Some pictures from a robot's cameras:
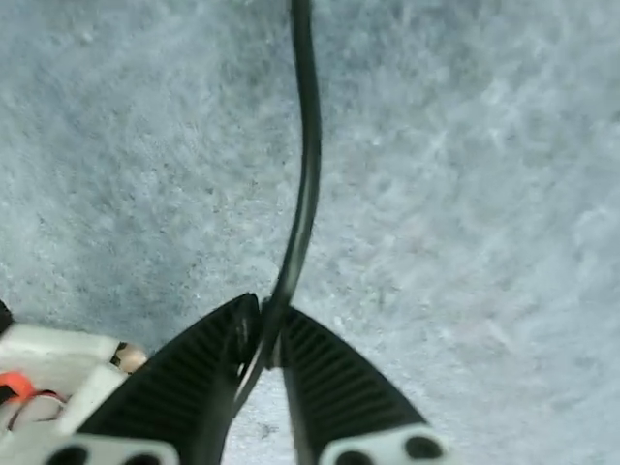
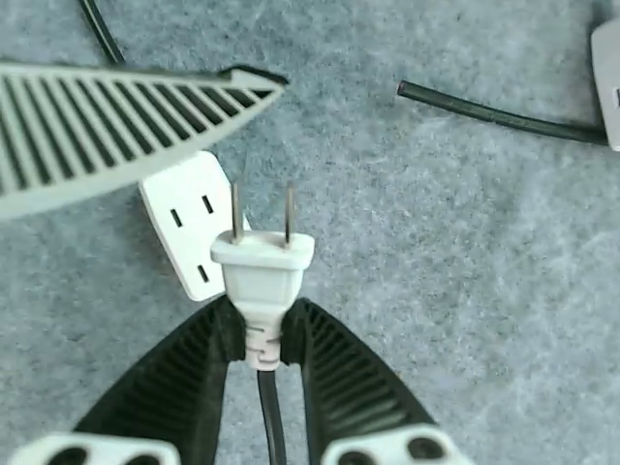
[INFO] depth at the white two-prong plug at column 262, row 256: 4.6 inches
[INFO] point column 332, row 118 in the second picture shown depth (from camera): 7.5 inches
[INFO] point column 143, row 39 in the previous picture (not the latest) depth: 5.9 inches
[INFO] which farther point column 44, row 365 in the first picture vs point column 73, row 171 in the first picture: point column 44, row 365 in the first picture
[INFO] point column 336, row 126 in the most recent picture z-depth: 7.5 inches
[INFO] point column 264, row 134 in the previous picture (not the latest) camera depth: 6.4 inches
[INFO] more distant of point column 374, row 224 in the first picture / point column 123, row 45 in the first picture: point column 374, row 224 in the first picture
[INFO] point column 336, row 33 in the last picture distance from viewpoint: 7.3 inches
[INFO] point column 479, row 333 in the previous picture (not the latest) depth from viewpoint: 8.0 inches
